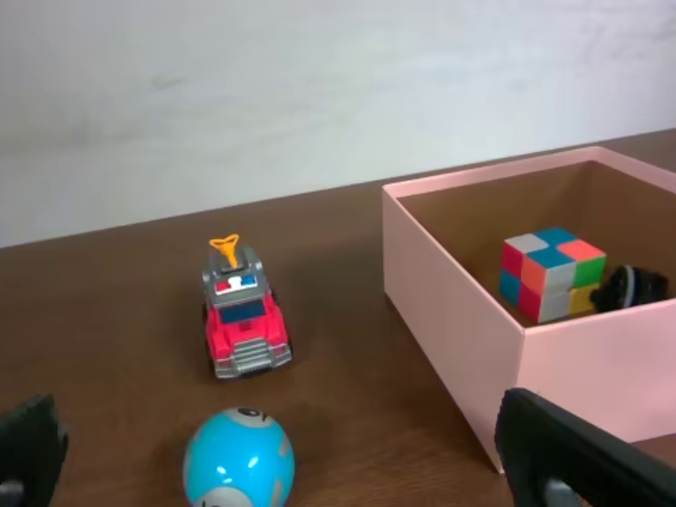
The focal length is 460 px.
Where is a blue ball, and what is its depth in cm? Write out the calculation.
Location: (241, 462)
Opposite edges: (186, 457), (293, 457)
Size in pixels = 293 - 186 = 107 px
Actual size ≈ 5.6 cm
Depth = focal length * actual size / size in pixels = 460 * 5.6 / 107 = 24.1 cm
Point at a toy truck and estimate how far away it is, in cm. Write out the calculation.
Location: (249, 349)
Opposite edges: (222, 240), (255, 374)
Size in pixels = sqrt((255 - 222)^2 + (374 - 240)^2) = 138 px
Actual size ≈ 10.8 cm
Depth = focal length * actual size / size in pixels = 460 * 10.8 / 138 = 36.0 cm
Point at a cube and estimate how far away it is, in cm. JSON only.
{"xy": [554, 265], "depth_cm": 32.9}
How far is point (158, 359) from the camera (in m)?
0.379
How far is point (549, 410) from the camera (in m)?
0.079
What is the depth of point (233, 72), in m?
0.553
